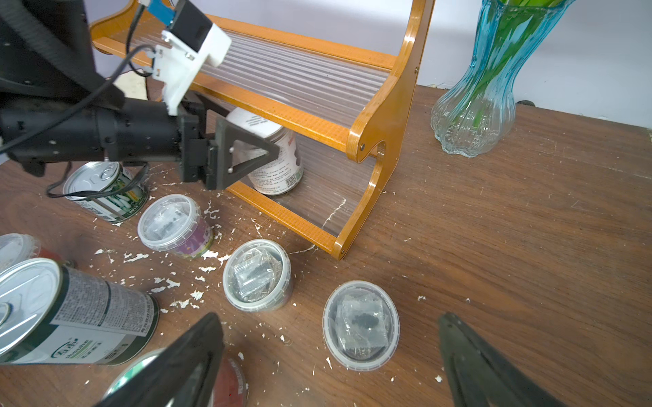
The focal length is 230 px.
gripper axis vs the white-lidded jar at column 278, row 173: inside 30 mm? no
Distance the end effector must still advance to come level with the white-lidded jar at column 278, row 173 (mm)? Roughly is fine. 239 mm or so.
